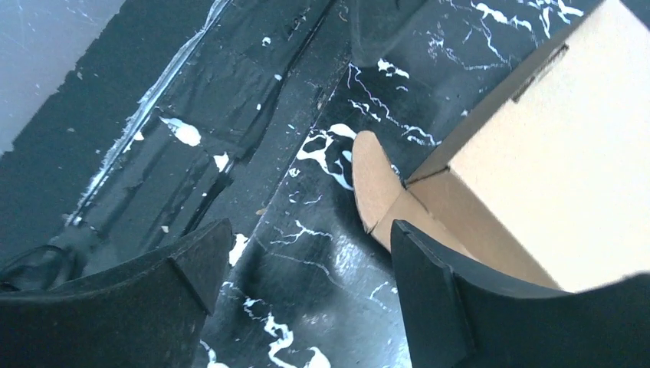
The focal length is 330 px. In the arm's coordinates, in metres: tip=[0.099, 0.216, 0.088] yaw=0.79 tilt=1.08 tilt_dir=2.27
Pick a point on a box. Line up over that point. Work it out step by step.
Box: at (526, 193)
Going straight down, the gripper lands at: (291, 235)
Gap right in the picture ≈ 0.125 m
Gap up in the picture ≈ 0.021 m
Picture right, in the arm's axes = (cos(yaw), sin(yaw)) = (cos(0.79), sin(0.79)) = (0.704, 0.710)
Picture up, in the arm's axes = (-sin(yaw), cos(yaw)) = (-0.710, 0.704)
Move = gap right × picture right + gap up × picture up = 0.125 × (0.704, 0.710) + 0.021 × (-0.710, 0.704) = (0.073, 0.104) m
Goal = tip + move = (0.099, 0.216) + (0.073, 0.104) = (0.172, 0.320) m
Distance to move = √(0.073² + 0.104²) = 0.127 m
Lined up already (within 0.02 m)? 0.127 ≥ 0.02, so no
